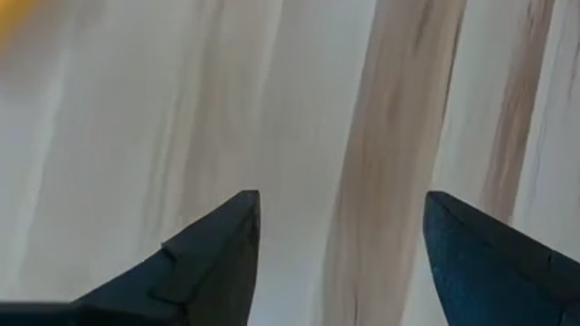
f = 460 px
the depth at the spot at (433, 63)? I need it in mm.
I'd estimate 223 mm.
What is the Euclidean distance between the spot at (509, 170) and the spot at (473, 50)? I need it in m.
My estimate is 0.063 m.
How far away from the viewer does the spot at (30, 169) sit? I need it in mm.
The camera is 218 mm from the spot at (30, 169).
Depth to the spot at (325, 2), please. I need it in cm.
The camera is 22.0 cm from the spot at (325, 2).
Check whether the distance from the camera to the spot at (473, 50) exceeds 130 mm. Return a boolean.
true
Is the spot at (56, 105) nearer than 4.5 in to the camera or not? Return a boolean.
false
